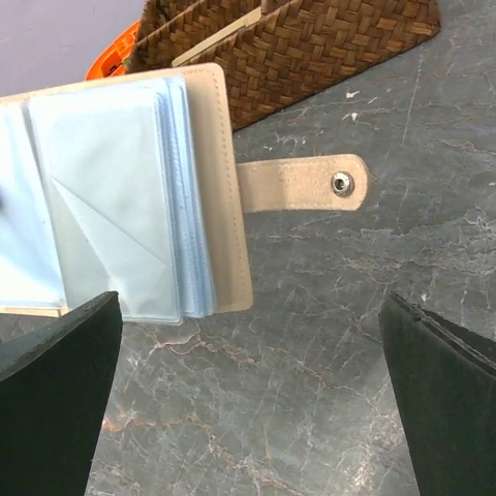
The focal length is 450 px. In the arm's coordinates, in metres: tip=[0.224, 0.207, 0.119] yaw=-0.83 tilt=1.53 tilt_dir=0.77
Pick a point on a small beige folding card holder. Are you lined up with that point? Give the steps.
Small beige folding card holder: pixel (64, 186)
Where the gripper would land if it went straight down: (365, 393)
Offset right in the image ≈ -0.070 m
Offset up in the image ≈ 0.056 m
Image right, in the arm's axes = (cos(yaw), sin(yaw)) = (cos(-0.83), sin(-0.83)) = (0.675, -0.738)
Image up, in the arm's axes = (-sin(yaw), cos(yaw)) = (0.738, 0.675)
Move = offset right × image right + offset up × image up = -0.070 × (0.675, -0.738) + 0.056 × (0.738, 0.675) = (-0.006, 0.089) m
Target = tip + move = (0.224, 0.207) + (-0.006, 0.089) = (0.218, 0.296) m
Distance to move = √((-0.006)² + 0.089²) = 0.089 m
Lined up (within 0.02 m)? 0.089 ≥ 0.02, so no
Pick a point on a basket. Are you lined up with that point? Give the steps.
Basket: pixel (288, 45)
Where the gripper would land if it went straight down: (365, 393)
Offset right in the image ≈ -0.003 m
Offset up in the image ≈ 0.245 m
Image right, in the arm's axes = (cos(yaw), sin(yaw)) = (cos(-0.83), sin(-0.83)) = (0.675, -0.738)
Image up, in the arm's axes = (-sin(yaw), cos(yaw)) = (0.738, 0.675)
Move = offset right × image right + offset up × image up = -0.003 × (0.675, -0.738) + 0.245 × (0.738, 0.675) = (0.179, 0.168) m
Target = tip + move = (0.224, 0.207) + (0.179, 0.168) = (0.403, 0.375) m
Distance to move = √(0.179² + 0.168²) = 0.245 m
Lined up (within 0.02 m)? 0.245 ≥ 0.02, so no
